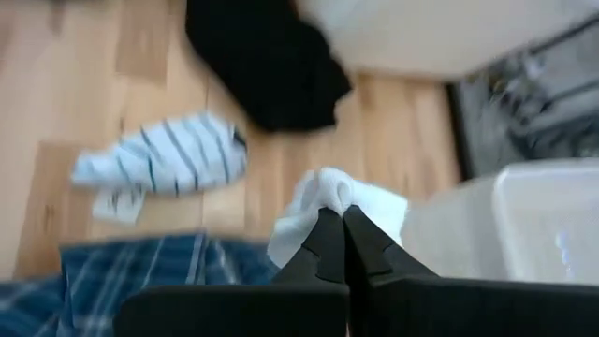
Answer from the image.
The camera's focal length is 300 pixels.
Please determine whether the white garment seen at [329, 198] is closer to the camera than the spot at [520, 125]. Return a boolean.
true

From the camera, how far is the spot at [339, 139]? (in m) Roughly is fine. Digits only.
0.42

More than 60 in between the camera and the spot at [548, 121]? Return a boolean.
true

